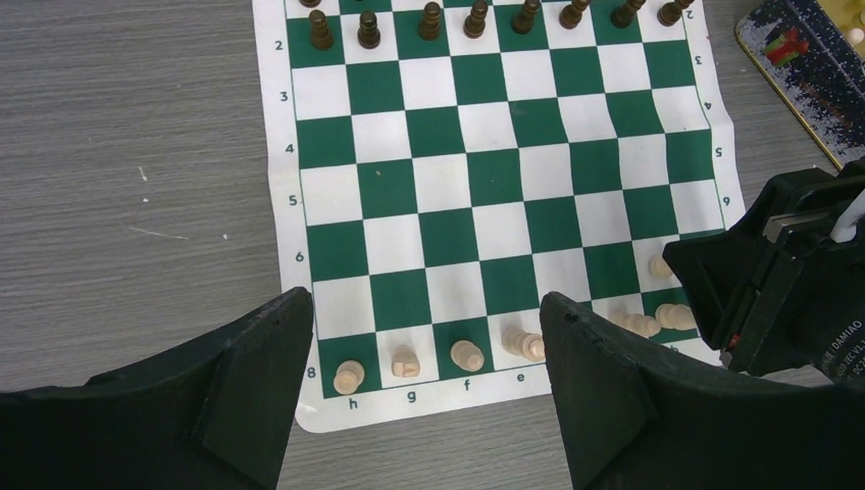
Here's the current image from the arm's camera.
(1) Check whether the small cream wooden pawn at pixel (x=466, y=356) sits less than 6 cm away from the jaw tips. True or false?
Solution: false
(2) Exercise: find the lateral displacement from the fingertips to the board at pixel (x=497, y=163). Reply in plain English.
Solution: Estimate: 4.7 cm right.
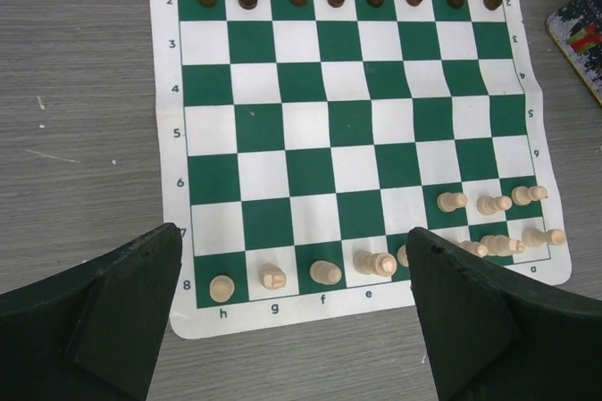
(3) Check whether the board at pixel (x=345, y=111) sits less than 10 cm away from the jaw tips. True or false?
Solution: false
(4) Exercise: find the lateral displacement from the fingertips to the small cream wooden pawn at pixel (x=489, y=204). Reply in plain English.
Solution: Estimate: 15.7 cm right.
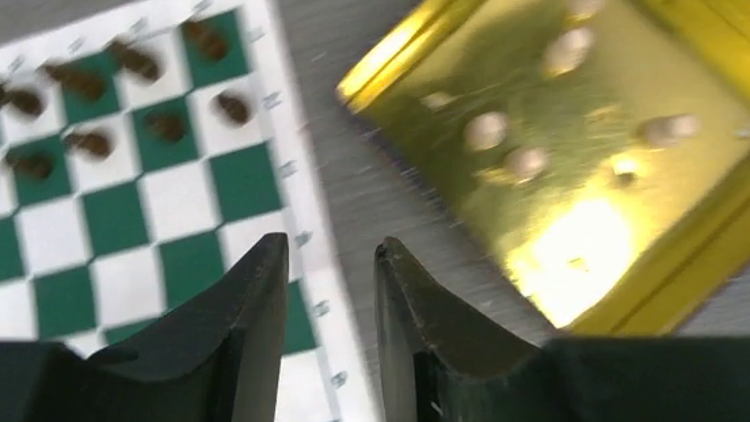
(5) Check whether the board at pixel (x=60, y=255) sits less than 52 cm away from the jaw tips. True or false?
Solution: true
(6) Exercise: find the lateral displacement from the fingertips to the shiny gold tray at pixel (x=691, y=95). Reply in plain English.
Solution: Estimate: 17.4 cm right.
